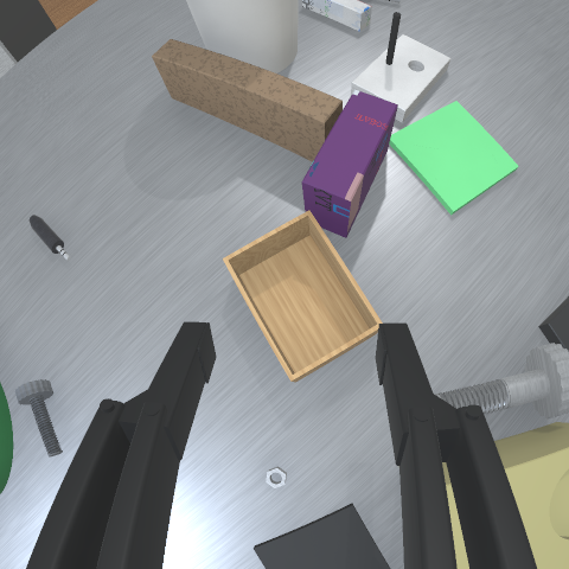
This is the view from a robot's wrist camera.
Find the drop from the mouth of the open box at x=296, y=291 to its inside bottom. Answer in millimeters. 26 mm
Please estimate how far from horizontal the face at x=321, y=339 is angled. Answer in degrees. 0 degrees
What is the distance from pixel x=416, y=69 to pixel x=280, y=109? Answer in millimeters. 120 mm
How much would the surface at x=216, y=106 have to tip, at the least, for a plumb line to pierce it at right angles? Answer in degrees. 90 degrees
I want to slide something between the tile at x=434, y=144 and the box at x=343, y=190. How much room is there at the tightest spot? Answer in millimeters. 5 mm
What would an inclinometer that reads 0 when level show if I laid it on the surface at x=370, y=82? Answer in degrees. 1 degree
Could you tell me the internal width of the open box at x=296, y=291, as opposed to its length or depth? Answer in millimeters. 45 mm
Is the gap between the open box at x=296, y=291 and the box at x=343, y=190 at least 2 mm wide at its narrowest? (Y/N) Y
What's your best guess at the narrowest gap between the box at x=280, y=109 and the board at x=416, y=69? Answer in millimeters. 41 mm
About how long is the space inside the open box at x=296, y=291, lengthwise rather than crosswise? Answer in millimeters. 63 mm
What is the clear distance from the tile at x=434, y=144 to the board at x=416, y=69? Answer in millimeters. 6 mm
